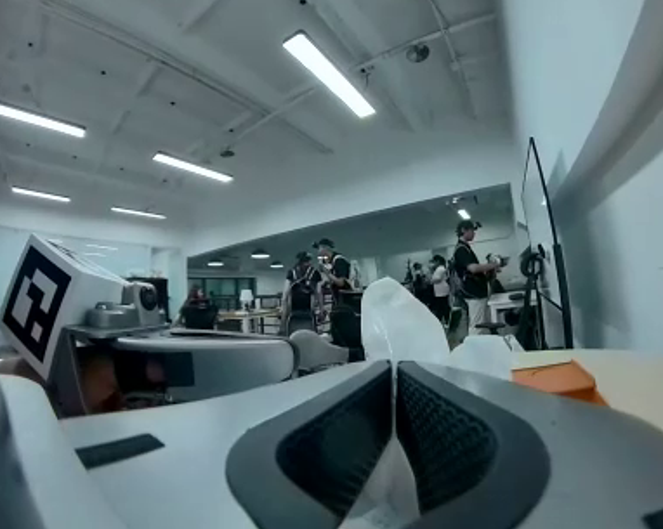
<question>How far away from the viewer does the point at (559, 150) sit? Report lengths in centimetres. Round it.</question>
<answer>About 92 cm.</answer>
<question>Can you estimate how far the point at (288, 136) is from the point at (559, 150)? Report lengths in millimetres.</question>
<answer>About 4036 mm apart.</answer>
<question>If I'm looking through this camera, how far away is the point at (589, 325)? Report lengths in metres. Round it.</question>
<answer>It's roughly 1.28 m from the lens.</answer>
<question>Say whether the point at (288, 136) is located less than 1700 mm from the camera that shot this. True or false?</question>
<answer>false</answer>
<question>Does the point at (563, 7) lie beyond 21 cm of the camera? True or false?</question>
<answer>true</answer>
